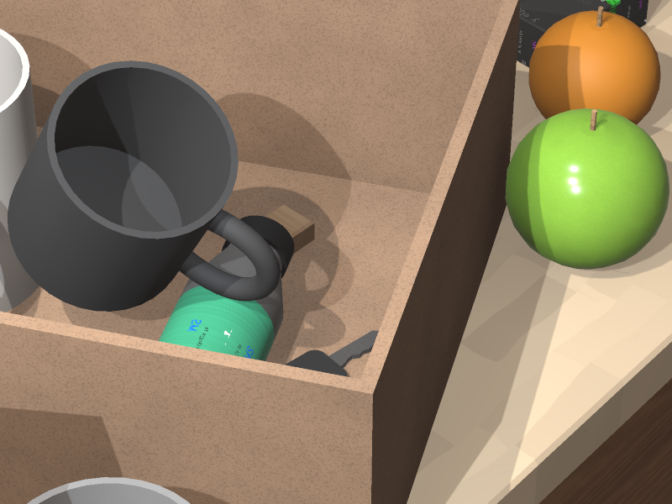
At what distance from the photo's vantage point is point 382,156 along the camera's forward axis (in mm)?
1051

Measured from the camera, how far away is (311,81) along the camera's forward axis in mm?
1033

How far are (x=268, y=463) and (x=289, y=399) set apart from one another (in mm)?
36

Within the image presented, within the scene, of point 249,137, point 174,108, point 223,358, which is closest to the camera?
point 223,358

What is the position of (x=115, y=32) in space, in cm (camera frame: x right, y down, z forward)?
(-10.3, -10.3, 104.6)

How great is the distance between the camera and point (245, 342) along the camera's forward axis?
0.93 m

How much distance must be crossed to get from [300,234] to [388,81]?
0.08 meters

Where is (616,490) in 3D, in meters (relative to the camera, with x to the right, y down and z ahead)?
(0.275, 0.234, 2.188)

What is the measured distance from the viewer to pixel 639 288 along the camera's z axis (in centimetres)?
101.1

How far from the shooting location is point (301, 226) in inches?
40.17

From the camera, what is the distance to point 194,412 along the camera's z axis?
820mm

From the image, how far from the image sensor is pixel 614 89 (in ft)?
3.46

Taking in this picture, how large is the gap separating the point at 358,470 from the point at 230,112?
0.948ft

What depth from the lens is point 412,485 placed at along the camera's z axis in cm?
91.7

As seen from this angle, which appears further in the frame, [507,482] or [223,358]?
[507,482]

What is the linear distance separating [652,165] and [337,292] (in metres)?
0.15

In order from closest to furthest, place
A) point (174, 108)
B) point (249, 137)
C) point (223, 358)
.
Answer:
point (223, 358) < point (174, 108) < point (249, 137)

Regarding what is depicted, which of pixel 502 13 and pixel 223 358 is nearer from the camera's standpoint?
pixel 223 358

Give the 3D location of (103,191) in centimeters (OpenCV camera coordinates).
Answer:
(-9.9, -2.6, 95.2)

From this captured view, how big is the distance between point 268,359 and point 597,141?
174 millimetres

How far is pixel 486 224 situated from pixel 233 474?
0.22 m

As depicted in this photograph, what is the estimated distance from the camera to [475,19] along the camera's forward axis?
3.237 ft
